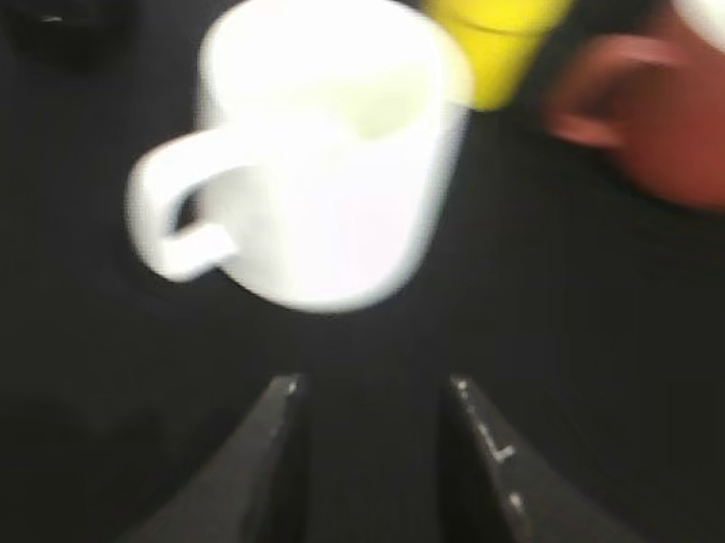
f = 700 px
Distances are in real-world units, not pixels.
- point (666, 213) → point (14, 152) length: 11.2 inches
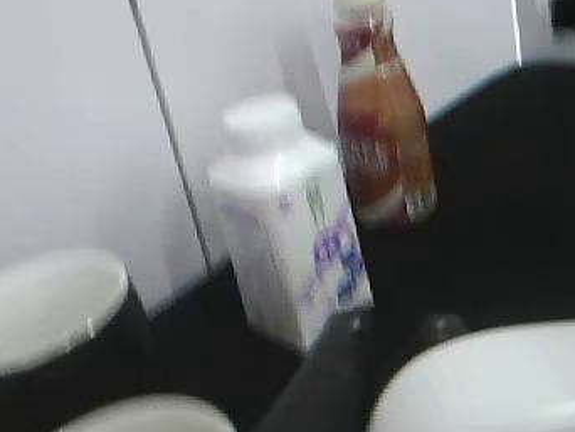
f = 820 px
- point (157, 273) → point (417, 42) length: 12.2 inches
